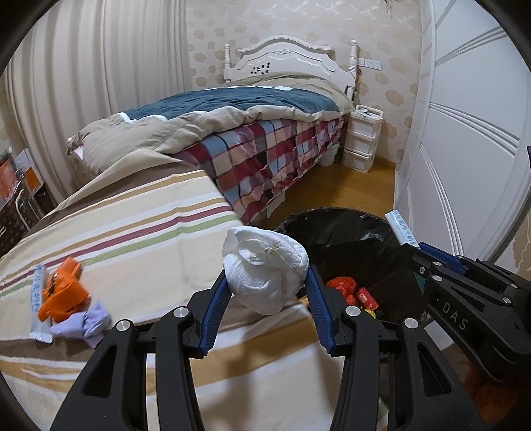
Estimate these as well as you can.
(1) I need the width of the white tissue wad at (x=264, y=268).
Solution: about 4.7cm
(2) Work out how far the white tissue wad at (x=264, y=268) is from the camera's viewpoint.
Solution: about 10.6cm
